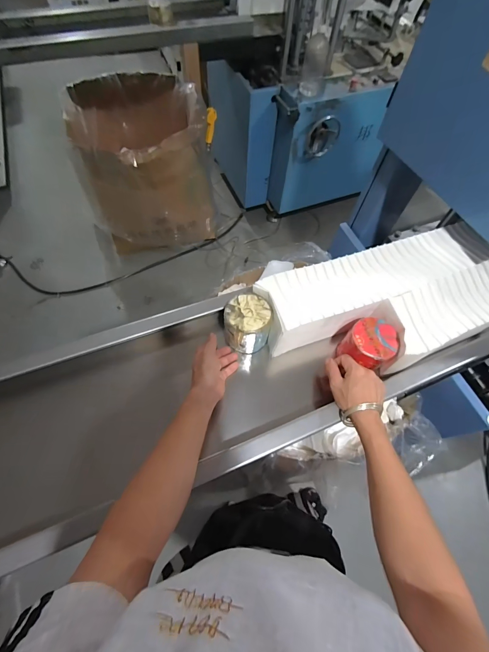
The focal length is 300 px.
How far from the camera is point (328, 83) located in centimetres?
135.5

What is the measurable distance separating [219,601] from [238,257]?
5.584 feet

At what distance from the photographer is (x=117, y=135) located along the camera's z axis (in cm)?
165.7

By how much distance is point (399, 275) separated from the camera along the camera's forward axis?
57.3 cm

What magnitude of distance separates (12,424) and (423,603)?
0.619 metres

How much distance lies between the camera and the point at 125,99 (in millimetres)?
1571

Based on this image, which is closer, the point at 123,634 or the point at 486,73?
the point at 123,634

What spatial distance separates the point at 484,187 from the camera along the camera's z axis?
1.711 ft

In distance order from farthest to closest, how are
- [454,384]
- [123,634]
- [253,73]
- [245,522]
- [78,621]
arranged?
[253,73], [454,384], [245,522], [78,621], [123,634]

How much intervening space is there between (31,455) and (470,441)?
1.618m

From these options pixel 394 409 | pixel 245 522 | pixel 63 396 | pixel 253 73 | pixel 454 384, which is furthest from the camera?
pixel 253 73

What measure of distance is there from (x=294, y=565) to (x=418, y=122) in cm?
76.5

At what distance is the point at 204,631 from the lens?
0.683 ft

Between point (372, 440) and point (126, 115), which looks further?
point (126, 115)

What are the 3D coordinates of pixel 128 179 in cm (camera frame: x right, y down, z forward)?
(-53.6, -68.6, 137.7)

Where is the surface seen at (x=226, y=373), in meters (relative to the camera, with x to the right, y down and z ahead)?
(-0.033, 0.088, 0.566)

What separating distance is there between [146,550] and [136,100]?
6.495ft

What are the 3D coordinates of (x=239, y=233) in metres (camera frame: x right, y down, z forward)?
(-0.029, -0.611, 1.939)

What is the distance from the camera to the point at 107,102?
1.546m

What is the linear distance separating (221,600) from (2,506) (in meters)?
0.430

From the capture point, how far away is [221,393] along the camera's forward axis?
1.626 ft

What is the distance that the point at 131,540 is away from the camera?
13.97 inches

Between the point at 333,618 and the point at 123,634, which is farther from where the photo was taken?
the point at 333,618
